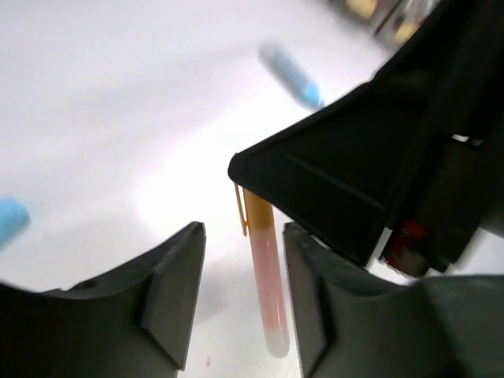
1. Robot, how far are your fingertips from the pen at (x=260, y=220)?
14 millimeters.
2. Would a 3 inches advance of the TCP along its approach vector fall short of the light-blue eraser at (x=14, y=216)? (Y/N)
N.
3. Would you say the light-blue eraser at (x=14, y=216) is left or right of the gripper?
Left.
